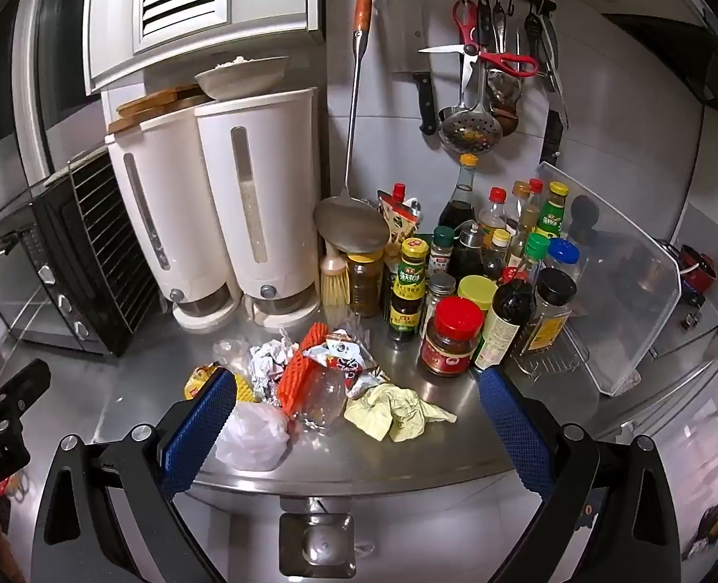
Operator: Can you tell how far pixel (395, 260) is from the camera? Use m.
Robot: It's about 0.499 metres away.
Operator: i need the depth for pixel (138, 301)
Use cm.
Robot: 51.8 centimetres or so.
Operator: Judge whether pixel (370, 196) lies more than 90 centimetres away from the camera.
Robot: No.
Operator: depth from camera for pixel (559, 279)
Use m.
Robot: It's 0.369 metres away.
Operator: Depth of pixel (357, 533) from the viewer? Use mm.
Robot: Approximately 797 millimetres.
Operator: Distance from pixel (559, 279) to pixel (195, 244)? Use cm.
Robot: Around 56.3 centimetres, point to point.
